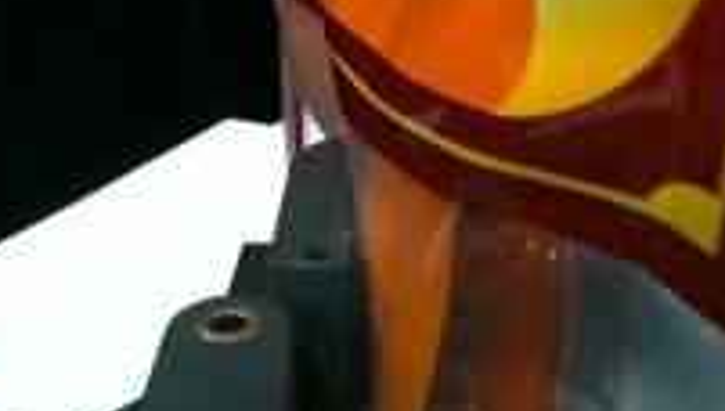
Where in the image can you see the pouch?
[539,12]

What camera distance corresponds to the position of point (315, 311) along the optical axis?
0.08m

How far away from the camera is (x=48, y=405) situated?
1.375 feet

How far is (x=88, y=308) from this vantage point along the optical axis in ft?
1.63

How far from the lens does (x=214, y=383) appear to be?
0.07 meters

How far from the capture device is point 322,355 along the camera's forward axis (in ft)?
0.27

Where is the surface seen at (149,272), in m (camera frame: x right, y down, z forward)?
(-0.141, 0.044, 0.524)

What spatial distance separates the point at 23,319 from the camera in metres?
0.49

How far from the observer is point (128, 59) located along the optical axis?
134.7cm

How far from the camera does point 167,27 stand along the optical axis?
1401 millimetres

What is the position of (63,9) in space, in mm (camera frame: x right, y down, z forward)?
(-476, -313, 1235)
